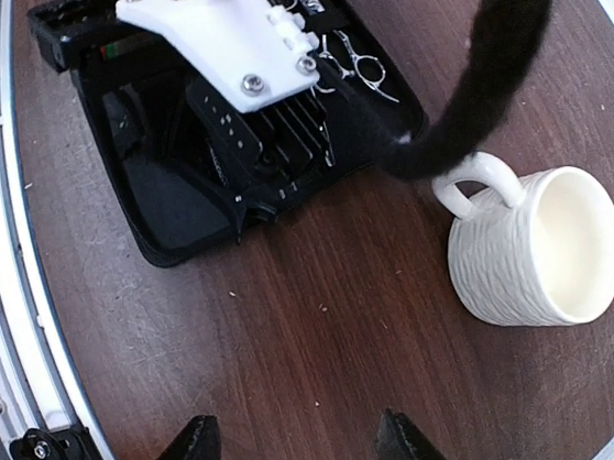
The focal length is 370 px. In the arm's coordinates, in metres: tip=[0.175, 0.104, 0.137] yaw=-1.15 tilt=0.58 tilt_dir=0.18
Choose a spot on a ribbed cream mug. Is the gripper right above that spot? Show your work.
Ribbed cream mug: at (536, 259)
Spot straight below the gripper: (265, 355)
Offset right in the picture ≈ 0.130 m
Offset up in the picture ≈ 0.050 m
Picture right, in the arm's axes = (cos(yaw), sin(yaw)) = (cos(-1.15), sin(-1.15)) = (0.408, -0.913)
Picture up, in the arm's axes = (-sin(yaw), cos(yaw)) = (0.913, 0.408)
Move = offset right × picture right + offset up × picture up = 0.130 × (0.408, -0.913) + 0.050 × (0.913, 0.408) = (0.099, -0.098) m
Goal = tip + move = (0.175, 0.104) + (0.099, -0.098) = (0.274, 0.006) m
Length of the move = √(0.099² + (-0.098)²) = 0.139 m
Lined up (within 0.02 m)? 0.139 ≥ 0.02, so no
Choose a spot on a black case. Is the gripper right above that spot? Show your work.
Black case: at (132, 81)
Spot straight below the gripper: (265, 355)
Offset right in the picture ≈ -0.063 m
Offset up in the picture ≈ 0.122 m
Picture right, in the arm's axes = (cos(yaw), sin(yaw)) = (cos(-1.15), sin(-1.15)) = (0.408, -0.913)
Picture up, in the arm's axes = (-sin(yaw), cos(yaw)) = (0.913, 0.408)
Move = offset right × picture right + offset up × picture up = -0.063 × (0.408, -0.913) + 0.122 × (0.913, 0.408) = (0.086, 0.107) m
Goal = tip + move = (0.175, 0.104) + (0.086, 0.107) = (0.261, 0.211) m
Length of the move = √(0.086² + 0.107²) = 0.137 m
Lined up (within 0.02 m)? 0.137 ≥ 0.02, so no
